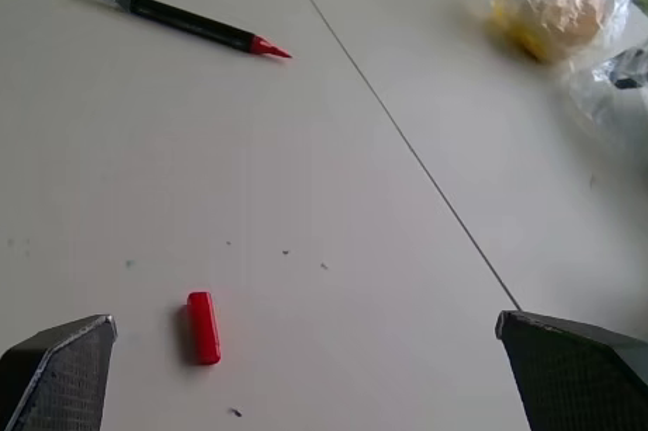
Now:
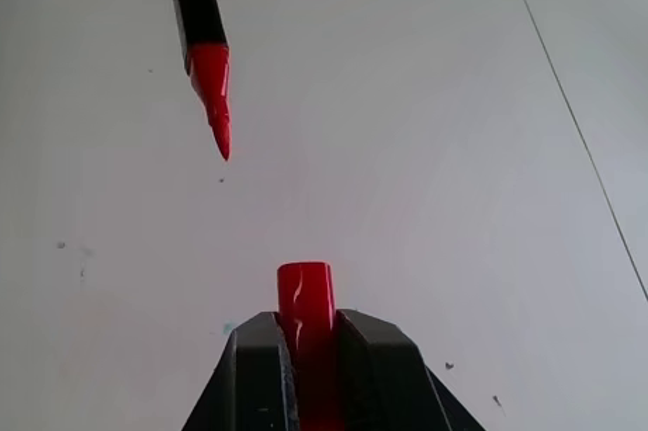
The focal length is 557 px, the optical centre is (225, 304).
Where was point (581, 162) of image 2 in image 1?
[355, 99]
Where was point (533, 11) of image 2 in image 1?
[301, 0]
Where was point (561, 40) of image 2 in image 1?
[327, 15]
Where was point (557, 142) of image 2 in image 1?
[335, 90]
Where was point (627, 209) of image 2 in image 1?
[395, 123]
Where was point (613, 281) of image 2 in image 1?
[391, 174]
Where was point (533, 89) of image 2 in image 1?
[310, 57]
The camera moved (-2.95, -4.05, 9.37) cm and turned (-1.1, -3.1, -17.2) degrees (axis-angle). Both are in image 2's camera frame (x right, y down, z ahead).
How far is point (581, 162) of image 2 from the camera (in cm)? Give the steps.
Same point in image 1: (355, 99)
Lens distortion: small
With the camera's turn undone = (355, 99) rotated by (1.1, 3.1, 17.2) degrees = (446, 137)
Parallax in x = 446 - 581 = -135 px
Pixels from centre = 446 - 225 = 221 px
Depth = (focal length · move right - pixels from centre · move ahead) / parallax = (557 · (-2.95) - 221 · 9.37) / (-135) = (-1643.15 - 2070.77) / (-135) = -3713.92 / (-135) = 27.5 cm
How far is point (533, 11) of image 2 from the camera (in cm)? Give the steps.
Same point in image 1: (301, 0)
Lens distortion: small
With the camera's turn undone = (301, 0) rotated by (1.1, 3.1, 17.2) degrees = (423, 24)
Parallax in x = 423 - 533 = -110 px
Pixels from centre = 423 - 225 = 198 px
Depth = (focal length · move right - pixels from centre · move ahead) / parallax = (557 · (-2.95) - 198 · 9.37) / (-110) = (-1643.15 - 1855.26) / (-110) = -3498.41 / (-110) = 31.8 cm
